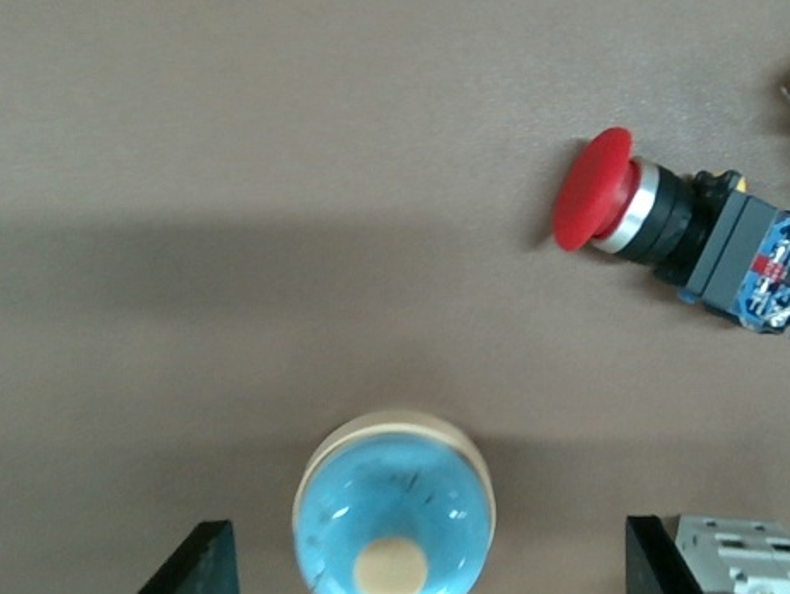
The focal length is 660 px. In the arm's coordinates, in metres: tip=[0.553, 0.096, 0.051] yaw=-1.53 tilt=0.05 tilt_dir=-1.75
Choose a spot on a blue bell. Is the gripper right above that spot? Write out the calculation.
Blue bell: pixel (392, 522)
Where the gripper would land: (431, 486)
Error right in the image: about -0.011 m
Error up in the image: about -0.009 m
Image right, in the arm's axes = (cos(yaw), sin(yaw)) = (cos(-1.53), sin(-1.53)) = (0.041, -0.999)
Image up, in the arm's axes = (-sin(yaw), cos(yaw)) = (0.999, 0.041)
Move = error right * image right + error up * image up = -0.011 * (0.041, -0.999) + (-0.009) * (0.999, 0.041) = (-0.009, 0.011) m
New position = tip + move = (0.553, 0.096) + (-0.009, 0.011) = (0.544, 0.107) m
Distance to move = sqrt((-0.009)^2 + 0.011^2) = 0.014 m
Lined up (within 0.02 m)? 0.014 < 0.02, so yes
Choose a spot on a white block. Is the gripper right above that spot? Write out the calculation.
White block: pixel (766, 562)
Where the gripper would land: (431, 486)
Error right in the image: about 0.101 m
Error up in the image: about -0.029 m
Image right, in the arm's axes = (cos(yaw), sin(yaw)) = (cos(-1.53), sin(-1.53)) = (0.041, -0.999)
Image up, in the arm's axes = (-sin(yaw), cos(yaw)) = (0.999, 0.041)
Move = error right * image right + error up * image up = 0.101 * (0.041, -0.999) + (-0.029) * (0.999, 0.041) = (-0.025, -0.102) m
New position = tip + move = (0.553, 0.096) + (-0.025, -0.102) = (0.528, -0.006) m
Distance to move = sqrt((-0.025)^2 + (-0.102)^2) = 0.105 m
Lined up (within 0.02 m)? 0.105 >= 0.02, so no
